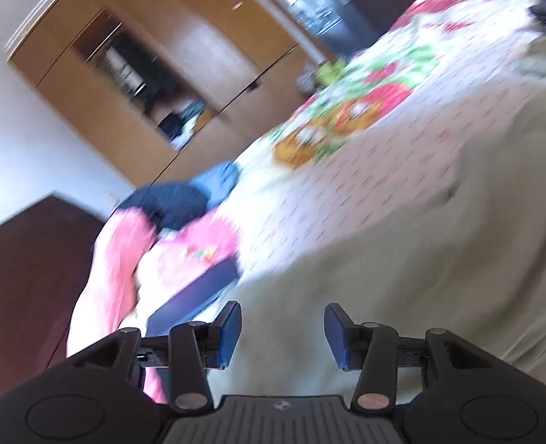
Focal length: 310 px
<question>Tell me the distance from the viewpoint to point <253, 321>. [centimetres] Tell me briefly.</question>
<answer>The range from the camera to point <253, 321> is 25.1 cm.</answer>
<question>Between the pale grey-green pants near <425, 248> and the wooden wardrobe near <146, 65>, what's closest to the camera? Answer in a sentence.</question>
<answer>Checking the pale grey-green pants near <425, 248> against the wooden wardrobe near <146, 65>, the one with less depth is the pale grey-green pants.</answer>
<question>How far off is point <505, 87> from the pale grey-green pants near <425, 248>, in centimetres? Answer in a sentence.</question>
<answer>Point <505, 87> lies at a distance from the pale grey-green pants near <425, 248> of about 26.8 cm.</answer>
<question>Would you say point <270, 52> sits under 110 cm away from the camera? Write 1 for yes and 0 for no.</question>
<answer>0</answer>
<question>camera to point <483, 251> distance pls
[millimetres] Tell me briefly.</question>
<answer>Along the camera's viewing axis, point <483, 251> is 180 mm out.</answer>
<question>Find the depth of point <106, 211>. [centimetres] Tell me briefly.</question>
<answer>Point <106, 211> is at a depth of 158.4 cm.</answer>
